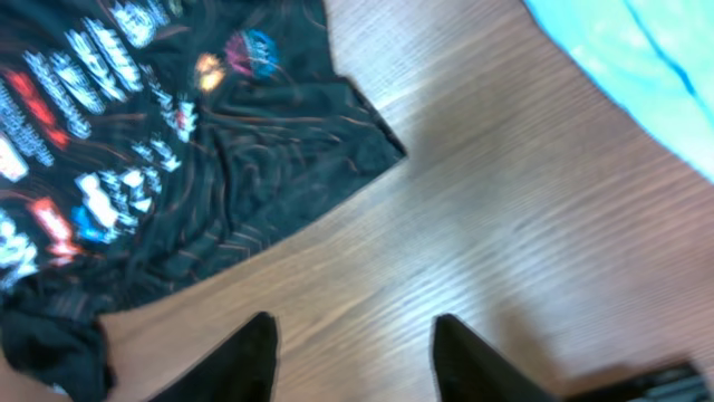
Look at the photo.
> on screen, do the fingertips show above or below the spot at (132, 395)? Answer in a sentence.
The fingertips appear above the spot at (132, 395) in the photo.
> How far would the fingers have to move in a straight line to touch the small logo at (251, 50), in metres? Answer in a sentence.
The small logo at (251, 50) sits 0.294 metres from the gripper's fingertips.
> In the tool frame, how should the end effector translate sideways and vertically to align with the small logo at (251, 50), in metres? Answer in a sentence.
The alignment correction needed for the small logo at (251, 50) in gripper coordinates is 0.092 metres left and 0.058 metres up.
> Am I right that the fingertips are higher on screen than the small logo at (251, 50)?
No.
